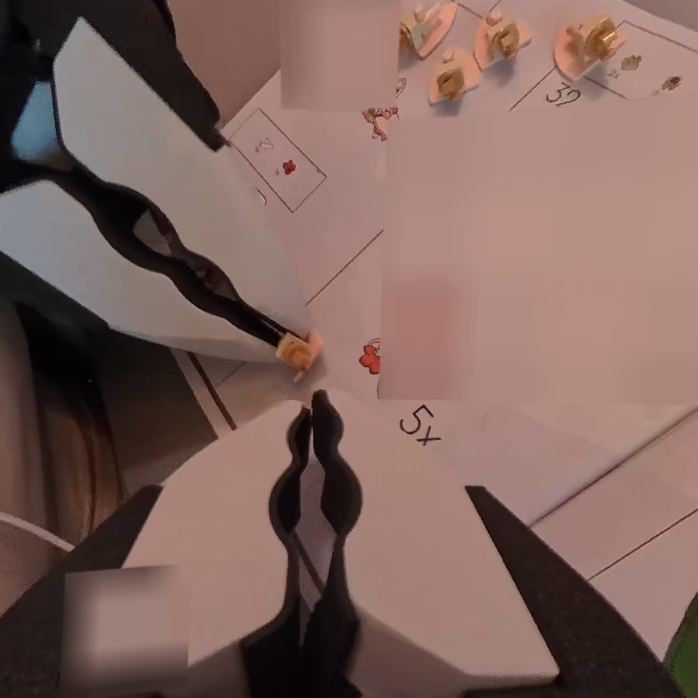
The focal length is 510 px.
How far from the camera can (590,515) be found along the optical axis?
0.12 m

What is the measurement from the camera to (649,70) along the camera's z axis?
0.16 meters

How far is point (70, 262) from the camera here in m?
0.15

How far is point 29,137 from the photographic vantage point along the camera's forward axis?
153mm

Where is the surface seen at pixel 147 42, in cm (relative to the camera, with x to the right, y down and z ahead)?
(-4.8, -6.9, 13.3)

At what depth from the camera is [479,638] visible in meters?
0.06

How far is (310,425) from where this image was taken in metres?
0.13

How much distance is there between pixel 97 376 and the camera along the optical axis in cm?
21.5

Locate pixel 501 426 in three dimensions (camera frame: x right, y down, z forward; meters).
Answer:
(0.040, 0.023, 0.137)

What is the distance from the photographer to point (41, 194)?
142mm

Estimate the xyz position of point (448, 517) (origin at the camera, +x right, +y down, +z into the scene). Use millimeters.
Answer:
(17, 31, 85)

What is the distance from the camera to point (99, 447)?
21.7cm
